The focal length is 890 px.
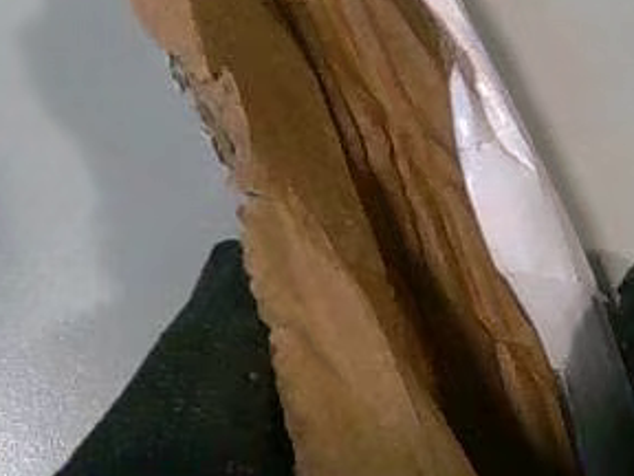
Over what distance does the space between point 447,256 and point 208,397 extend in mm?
37

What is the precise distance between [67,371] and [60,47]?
0.04 metres

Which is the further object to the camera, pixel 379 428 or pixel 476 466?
pixel 476 466

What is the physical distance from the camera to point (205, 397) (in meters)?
0.07

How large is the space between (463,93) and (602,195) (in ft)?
0.08

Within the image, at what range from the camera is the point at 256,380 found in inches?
2.87

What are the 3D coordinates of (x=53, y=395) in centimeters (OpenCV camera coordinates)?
(-2.9, 1.8, 10.4)

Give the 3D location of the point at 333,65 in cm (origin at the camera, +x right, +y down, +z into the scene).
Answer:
(0.2, -2.1, 10.9)

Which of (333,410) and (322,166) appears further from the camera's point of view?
(322,166)

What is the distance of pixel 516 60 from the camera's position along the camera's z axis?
11.5cm

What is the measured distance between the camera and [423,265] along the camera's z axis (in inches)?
3.86

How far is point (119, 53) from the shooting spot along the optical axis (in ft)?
0.38

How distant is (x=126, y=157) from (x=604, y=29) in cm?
6.5

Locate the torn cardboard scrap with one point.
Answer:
(366, 278)

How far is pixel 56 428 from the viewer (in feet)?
0.34

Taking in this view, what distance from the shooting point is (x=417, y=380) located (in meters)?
0.07

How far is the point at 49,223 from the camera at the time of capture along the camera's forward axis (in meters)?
0.11
